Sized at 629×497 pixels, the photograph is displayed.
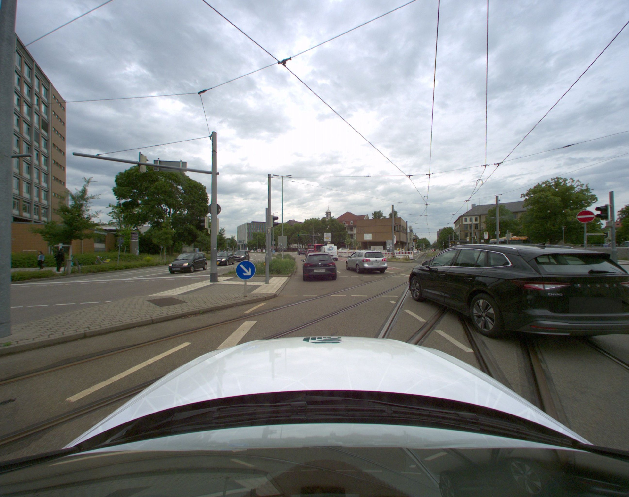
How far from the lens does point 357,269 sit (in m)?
15.1

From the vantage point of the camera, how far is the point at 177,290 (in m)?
9.23

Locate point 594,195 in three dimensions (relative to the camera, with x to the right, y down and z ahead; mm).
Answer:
(71775, -13176, 61376)

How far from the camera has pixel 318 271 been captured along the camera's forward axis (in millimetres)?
11238

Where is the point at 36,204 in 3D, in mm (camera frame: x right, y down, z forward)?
(-55496, -8183, 46254)

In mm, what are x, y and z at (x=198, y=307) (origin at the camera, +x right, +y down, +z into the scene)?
(-3087, 1524, 6053)

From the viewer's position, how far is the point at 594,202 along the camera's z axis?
200 feet

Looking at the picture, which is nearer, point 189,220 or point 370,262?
point 370,262

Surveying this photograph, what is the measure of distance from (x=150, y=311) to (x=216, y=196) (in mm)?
7145

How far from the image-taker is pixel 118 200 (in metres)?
47.4

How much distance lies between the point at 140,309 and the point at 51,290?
30.4 ft

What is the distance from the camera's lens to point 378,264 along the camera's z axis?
46.7 ft

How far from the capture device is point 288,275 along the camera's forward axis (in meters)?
14.7

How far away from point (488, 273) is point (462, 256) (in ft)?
3.16

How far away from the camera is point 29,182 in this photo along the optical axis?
4410 cm

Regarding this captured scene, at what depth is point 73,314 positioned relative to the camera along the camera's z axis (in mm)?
5472

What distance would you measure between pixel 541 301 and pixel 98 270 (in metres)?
27.0

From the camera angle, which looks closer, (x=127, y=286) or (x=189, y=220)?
(x=127, y=286)

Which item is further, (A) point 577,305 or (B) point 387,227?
(B) point 387,227

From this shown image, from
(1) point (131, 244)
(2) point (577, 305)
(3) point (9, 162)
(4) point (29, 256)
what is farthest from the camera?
(1) point (131, 244)

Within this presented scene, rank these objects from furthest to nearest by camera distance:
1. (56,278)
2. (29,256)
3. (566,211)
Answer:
(566,211) > (29,256) > (56,278)

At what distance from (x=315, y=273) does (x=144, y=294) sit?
675cm

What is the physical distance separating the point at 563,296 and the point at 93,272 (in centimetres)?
2699
